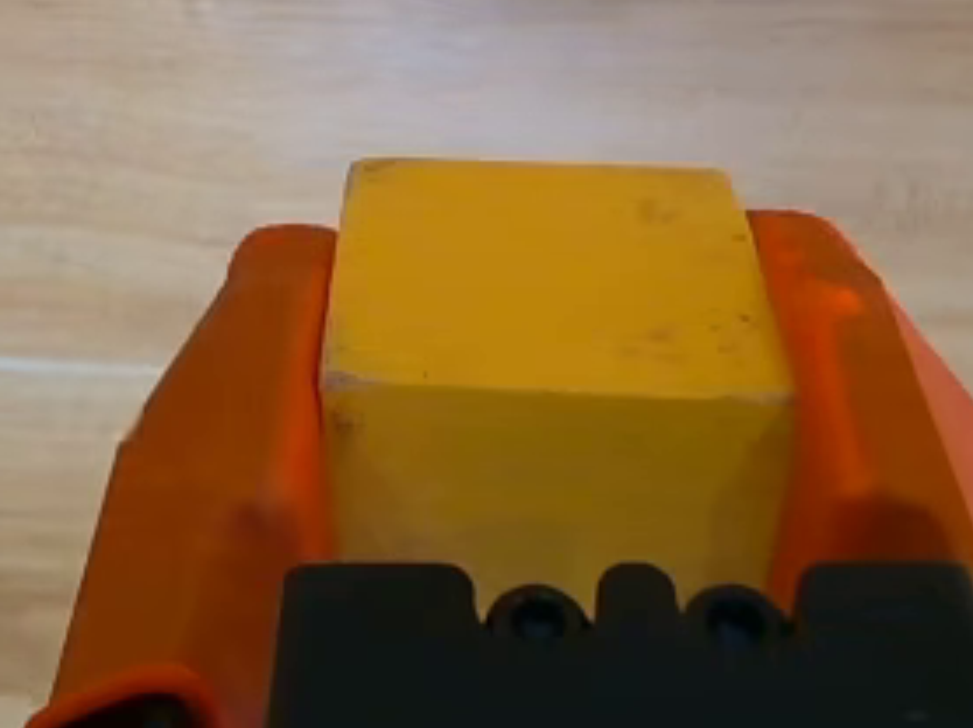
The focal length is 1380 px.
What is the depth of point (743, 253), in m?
0.133
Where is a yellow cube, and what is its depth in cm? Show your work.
Pixel: (554, 351)
Edge pixels: (323, 385), (789, 385)
Span in the image = 789 − 323 = 466 px
Physical span ≈ 4.0 cm
Depth = focal length × physical span / span in the image = 1380 × 4.0 / 466 = 11.8 cm
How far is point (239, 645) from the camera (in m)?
0.093
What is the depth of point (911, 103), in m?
0.245
